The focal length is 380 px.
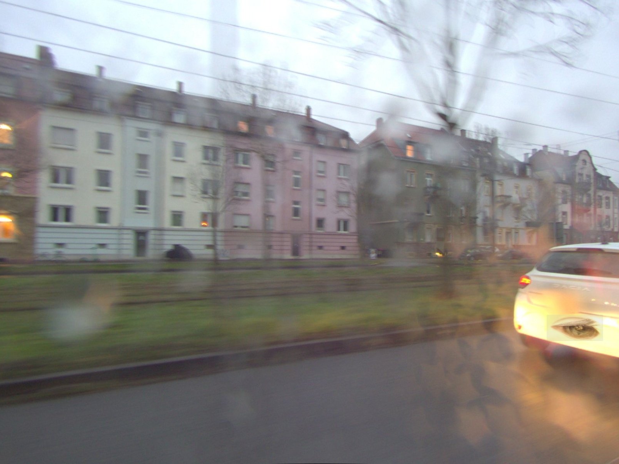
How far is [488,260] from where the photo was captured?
2493 centimetres

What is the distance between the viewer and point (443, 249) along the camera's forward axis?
770 centimetres

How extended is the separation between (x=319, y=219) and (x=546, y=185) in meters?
44.7

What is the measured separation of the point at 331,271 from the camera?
56.0ft

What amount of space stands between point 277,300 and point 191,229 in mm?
29771

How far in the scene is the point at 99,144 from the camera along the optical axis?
37.3 meters

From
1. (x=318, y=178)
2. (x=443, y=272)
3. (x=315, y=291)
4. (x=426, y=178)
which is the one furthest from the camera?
(x=426, y=178)

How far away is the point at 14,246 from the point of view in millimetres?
30566

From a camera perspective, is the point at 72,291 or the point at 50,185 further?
the point at 50,185

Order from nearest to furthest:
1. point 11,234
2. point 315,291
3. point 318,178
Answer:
point 315,291 < point 11,234 < point 318,178

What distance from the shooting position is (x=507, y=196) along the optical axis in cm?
5706

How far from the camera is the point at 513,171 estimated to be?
188ft

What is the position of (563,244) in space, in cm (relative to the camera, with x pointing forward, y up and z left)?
(445, -14, -305)

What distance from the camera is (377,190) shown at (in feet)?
166

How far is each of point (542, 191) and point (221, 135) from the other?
72.8 meters

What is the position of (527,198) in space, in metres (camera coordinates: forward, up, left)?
(59.17, 5.04, -34.57)

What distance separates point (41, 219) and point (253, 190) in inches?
705

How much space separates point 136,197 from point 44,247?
782 centimetres

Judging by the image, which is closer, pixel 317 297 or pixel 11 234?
pixel 317 297

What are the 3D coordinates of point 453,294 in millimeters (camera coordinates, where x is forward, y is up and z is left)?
(7763, -1242, -2989)

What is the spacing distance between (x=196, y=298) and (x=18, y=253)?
29502mm

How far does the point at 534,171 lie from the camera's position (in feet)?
217
